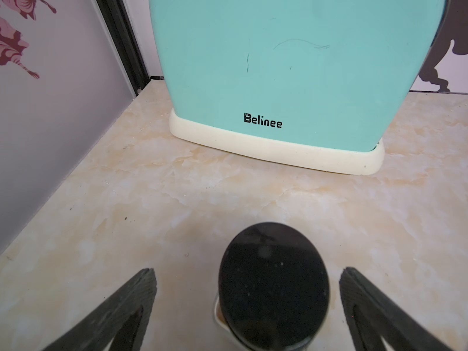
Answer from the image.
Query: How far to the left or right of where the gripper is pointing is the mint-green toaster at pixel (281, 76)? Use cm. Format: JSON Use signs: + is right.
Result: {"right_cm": 3.2}
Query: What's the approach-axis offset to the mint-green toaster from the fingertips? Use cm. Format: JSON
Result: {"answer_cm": 12.7}
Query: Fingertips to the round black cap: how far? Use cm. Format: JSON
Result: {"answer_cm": 2.7}
